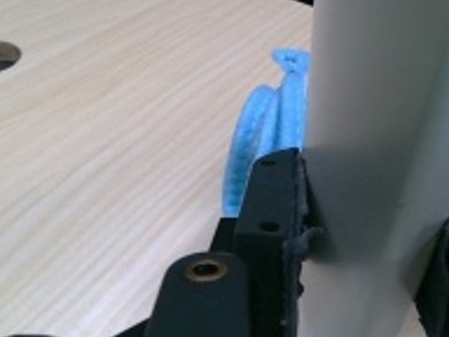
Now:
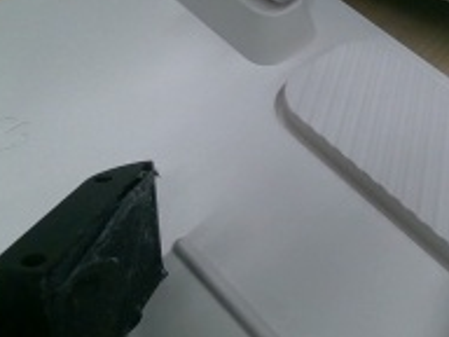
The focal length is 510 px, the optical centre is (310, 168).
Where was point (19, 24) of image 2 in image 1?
out of view
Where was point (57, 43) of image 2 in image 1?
out of view
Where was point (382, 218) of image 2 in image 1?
out of view
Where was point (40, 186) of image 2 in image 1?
out of view
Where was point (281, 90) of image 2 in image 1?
out of view
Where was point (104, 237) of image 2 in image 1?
on the gripper
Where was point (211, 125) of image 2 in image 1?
out of view
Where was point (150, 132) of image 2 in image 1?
out of view
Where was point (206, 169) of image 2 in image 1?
out of view
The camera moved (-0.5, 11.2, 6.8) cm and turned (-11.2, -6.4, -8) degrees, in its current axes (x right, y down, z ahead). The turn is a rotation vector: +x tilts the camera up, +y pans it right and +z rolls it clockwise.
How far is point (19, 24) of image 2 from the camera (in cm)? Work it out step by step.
Match in image 1: out of view, so can't triangulate
Depth by eye: about 13.6 cm
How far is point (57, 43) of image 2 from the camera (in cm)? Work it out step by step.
Match in image 1: out of view, so can't triangulate
Depth by eye: about 13.3 cm
